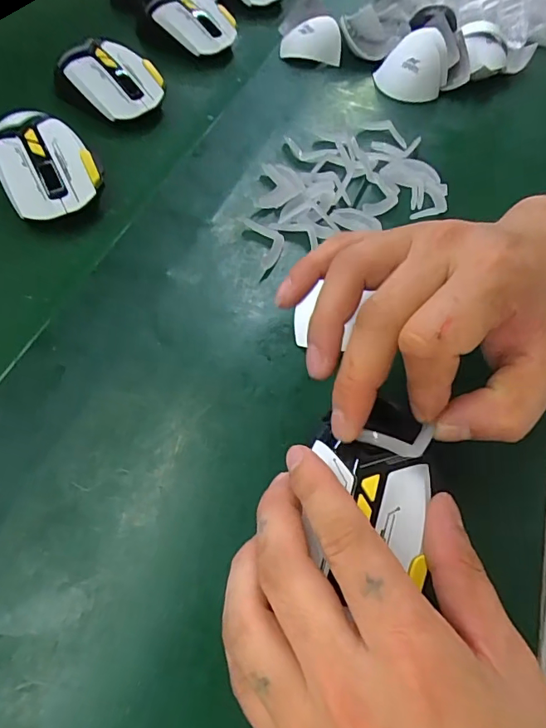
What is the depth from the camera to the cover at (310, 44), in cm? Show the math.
Edges: (280, 43), (341, 43)
Physical size parallel to the image plane: about 6.1 cm
Apparent size = 341 - 280 = 61 px
Focal length: about 480 px
Depth = focal length * physical size / apparent size = 480 * 6.1 / 61 = 48.0 cm
